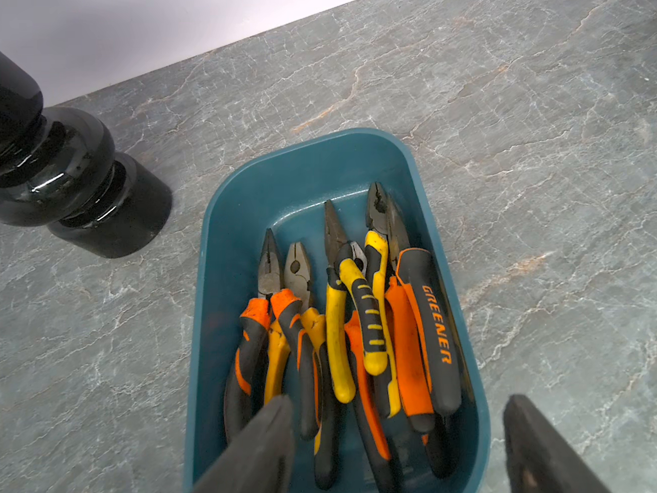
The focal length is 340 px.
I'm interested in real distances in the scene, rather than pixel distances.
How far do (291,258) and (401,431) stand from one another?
0.484 feet

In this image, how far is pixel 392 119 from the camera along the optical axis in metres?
0.344

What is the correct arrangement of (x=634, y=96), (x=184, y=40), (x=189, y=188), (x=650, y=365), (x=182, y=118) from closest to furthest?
(x=650, y=365) < (x=634, y=96) < (x=189, y=188) < (x=182, y=118) < (x=184, y=40)

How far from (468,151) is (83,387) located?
388mm

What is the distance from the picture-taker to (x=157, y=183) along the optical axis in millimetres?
385

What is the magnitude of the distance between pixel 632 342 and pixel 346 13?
47.0 centimetres

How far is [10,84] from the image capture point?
27.7cm

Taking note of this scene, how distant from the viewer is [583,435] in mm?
192

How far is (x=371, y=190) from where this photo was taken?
292 mm

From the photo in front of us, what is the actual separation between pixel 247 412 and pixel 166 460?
0.338ft

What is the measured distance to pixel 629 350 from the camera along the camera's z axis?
19.8 centimetres

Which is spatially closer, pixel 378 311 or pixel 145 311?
pixel 378 311

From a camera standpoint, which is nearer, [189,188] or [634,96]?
[634,96]

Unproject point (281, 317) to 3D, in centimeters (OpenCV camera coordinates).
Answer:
(-3.0, 4.6, 25.3)

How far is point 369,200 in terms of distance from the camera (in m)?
0.287

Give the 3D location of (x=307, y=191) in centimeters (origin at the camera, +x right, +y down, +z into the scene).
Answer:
(-1.6, -4.7, 31.3)

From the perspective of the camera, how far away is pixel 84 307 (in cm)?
37.4

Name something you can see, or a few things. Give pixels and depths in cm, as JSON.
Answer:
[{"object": "box", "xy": [239, 218], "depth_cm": 29.9}]
